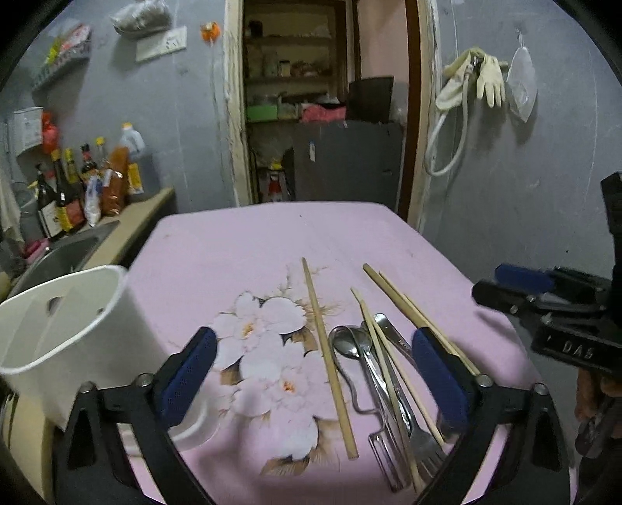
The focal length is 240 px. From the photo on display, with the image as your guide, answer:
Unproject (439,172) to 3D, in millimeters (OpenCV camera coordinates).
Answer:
(489, -345, 779)

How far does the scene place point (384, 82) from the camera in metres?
0.990

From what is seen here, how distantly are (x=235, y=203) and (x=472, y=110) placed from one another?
0.950 meters

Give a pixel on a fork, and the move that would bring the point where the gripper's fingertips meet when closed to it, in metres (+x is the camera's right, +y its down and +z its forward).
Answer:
[423, 443], offset (0.082, 0.097, -0.008)

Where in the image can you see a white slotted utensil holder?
(58, 334)

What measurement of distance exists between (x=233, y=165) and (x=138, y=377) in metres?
0.750

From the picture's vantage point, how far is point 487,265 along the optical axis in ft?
2.389

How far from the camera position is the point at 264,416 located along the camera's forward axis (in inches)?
5.81

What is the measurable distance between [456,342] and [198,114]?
0.806m

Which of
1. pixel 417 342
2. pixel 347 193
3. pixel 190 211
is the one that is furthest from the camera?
pixel 347 193

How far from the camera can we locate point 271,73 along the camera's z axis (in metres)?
1.450

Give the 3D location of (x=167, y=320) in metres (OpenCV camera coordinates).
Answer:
(-0.159, 0.064, 0.222)

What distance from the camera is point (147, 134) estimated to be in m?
0.535

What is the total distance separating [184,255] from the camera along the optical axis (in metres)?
0.319

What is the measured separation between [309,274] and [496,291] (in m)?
0.206

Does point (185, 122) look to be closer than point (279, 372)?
No

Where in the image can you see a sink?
(62, 252)

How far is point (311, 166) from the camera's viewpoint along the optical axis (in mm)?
1211

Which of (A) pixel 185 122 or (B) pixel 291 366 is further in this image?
(A) pixel 185 122

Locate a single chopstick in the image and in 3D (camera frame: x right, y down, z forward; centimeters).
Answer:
(328, 361), at (1.4, 8.4, 18.9)

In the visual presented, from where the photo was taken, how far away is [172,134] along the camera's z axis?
568mm

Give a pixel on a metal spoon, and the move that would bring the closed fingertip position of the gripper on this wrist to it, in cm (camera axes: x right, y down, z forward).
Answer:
[352, 343], offset (3.6, 3.9, 7.5)

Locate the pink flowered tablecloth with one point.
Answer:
(241, 248)
